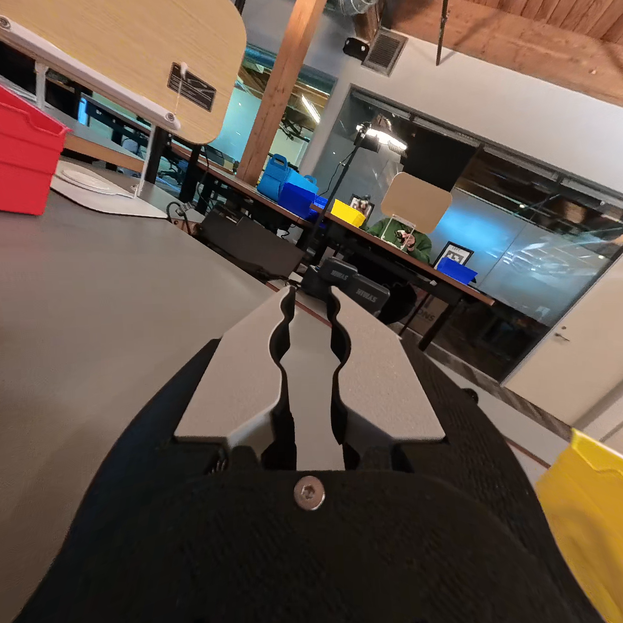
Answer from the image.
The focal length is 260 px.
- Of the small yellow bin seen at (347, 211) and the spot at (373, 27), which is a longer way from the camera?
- the spot at (373, 27)
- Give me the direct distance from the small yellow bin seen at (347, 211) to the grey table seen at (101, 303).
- 1.88 m
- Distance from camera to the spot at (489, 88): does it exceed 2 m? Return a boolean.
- true
